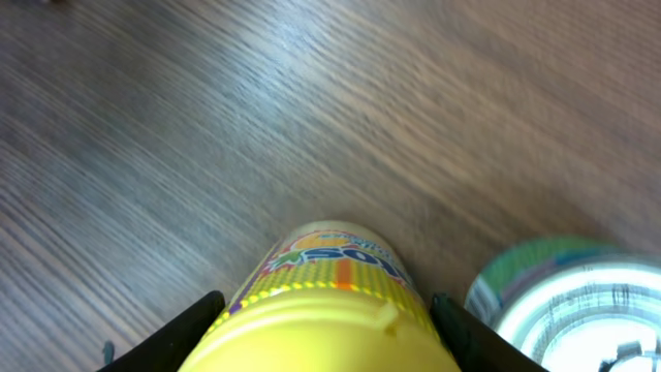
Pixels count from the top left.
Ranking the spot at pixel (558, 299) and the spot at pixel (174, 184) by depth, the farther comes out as the spot at pixel (174, 184).
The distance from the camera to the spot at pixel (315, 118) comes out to 13.7 centimetres.
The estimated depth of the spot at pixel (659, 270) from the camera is 9.0 centimetres.
